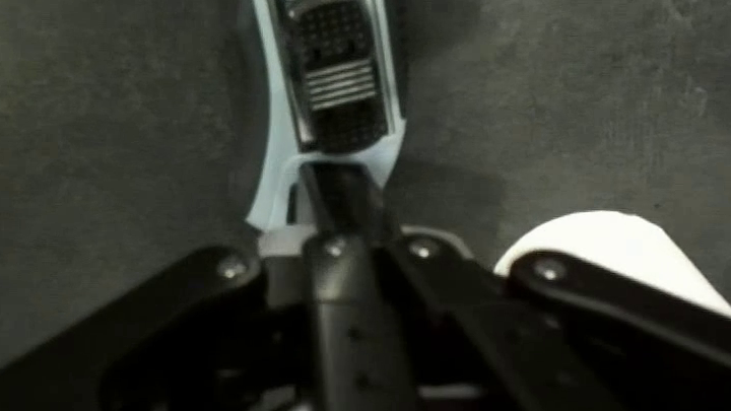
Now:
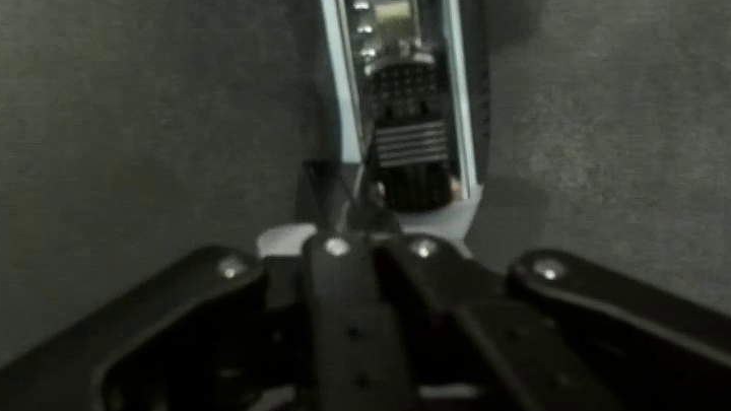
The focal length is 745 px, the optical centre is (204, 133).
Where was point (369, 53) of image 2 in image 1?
moved
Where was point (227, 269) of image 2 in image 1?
on the gripper
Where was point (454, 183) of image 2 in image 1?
moved
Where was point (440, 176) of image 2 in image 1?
moved
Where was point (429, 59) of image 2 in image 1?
moved
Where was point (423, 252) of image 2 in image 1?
on the gripper
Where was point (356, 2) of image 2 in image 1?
moved
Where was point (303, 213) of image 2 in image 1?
on the gripper
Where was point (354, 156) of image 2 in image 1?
moved
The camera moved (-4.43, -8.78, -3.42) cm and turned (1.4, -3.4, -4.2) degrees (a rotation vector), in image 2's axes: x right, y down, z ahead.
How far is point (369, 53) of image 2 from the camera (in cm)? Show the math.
Same point in image 1: it moved, so can't triangulate
Depth ~ 15.2 cm
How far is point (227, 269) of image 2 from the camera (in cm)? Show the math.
Same point in image 1: it moves with the camera, so can't triangulate
Depth ~ 11.7 cm
